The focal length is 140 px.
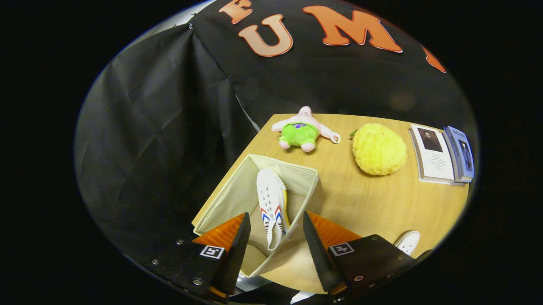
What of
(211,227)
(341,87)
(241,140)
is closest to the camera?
(211,227)

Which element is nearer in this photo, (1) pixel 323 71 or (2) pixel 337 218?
(2) pixel 337 218

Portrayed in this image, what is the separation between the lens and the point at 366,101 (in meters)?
0.529

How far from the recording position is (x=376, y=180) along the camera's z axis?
0.328 meters

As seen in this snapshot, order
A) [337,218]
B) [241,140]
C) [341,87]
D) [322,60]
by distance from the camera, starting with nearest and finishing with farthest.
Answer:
[337,218] → [322,60] → [341,87] → [241,140]

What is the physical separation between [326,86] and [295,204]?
0.654 meters

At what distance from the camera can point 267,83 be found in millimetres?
779

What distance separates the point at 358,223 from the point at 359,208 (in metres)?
0.050

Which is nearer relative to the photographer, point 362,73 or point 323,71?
point 362,73

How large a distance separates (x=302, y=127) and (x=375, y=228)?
429 mm

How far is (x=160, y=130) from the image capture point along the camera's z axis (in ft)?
2.026

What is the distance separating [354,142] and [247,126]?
990mm

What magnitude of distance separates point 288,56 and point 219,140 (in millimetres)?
826

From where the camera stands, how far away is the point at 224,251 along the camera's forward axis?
2.51 inches

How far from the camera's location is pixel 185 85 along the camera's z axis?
2.148ft

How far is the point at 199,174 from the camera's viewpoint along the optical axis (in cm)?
90.1

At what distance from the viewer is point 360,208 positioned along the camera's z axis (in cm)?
29.8

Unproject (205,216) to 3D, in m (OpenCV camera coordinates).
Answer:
(-0.157, 0.151, 0.262)

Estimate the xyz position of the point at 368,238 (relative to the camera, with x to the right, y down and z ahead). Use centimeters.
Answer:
(6.4, 6.4, 6.4)

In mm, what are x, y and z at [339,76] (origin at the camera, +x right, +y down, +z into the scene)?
(306, -447, 508)

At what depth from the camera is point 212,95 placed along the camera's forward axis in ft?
2.783

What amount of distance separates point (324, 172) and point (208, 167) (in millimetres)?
849
